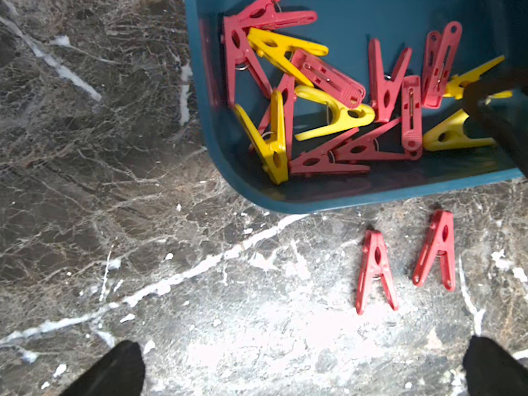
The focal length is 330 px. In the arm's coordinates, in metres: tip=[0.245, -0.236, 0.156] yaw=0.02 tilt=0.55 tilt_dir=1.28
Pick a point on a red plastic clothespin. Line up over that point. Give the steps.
Red plastic clothespin: pixel (441, 45)
Spot straight below the gripper: (262, 251)
Offset right in the picture ~ 0.122 m
Offset up in the picture ~ 0.134 m
Picture right, in the arm's axes = (cos(yaw), sin(yaw)) = (cos(0.02), sin(0.02)) = (1.000, 0.020)
Picture up, in the arm's axes = (-sin(yaw), cos(yaw)) = (-0.020, 1.000)
Move = offset right * picture right + offset up * picture up = 0.122 * (1.000, 0.020) + 0.134 * (-0.020, 1.000) = (0.119, 0.136) m
Target = tip + move = (0.245, -0.236) + (0.119, 0.136) = (0.364, -0.100) m
Distance to move = sqrt(0.119**2 + 0.136**2) = 0.181 m
Already lined up (within 0.02 m)? 0.181 >= 0.02, so no
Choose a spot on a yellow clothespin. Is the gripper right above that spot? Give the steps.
Yellow clothespin: pixel (345, 120)
Spot straight below the gripper: (262, 251)
Offset right in the picture ~ 0.055 m
Offset up in the picture ~ 0.085 m
Picture right, in the arm's axes = (cos(yaw), sin(yaw)) = (cos(0.02), sin(0.02)) = (1.000, 0.020)
Picture up, in the arm's axes = (-sin(yaw), cos(yaw)) = (-0.020, 1.000)
Move = offset right * picture right + offset up * picture up = 0.055 * (1.000, 0.020) + 0.085 * (-0.020, 1.000) = (0.053, 0.086) m
Target = tip + move = (0.245, -0.236) + (0.053, 0.086) = (0.298, -0.150) m
Distance to move = sqrt(0.053**2 + 0.086**2) = 0.101 m
Lined up (within 0.02 m)? 0.101 >= 0.02, so no
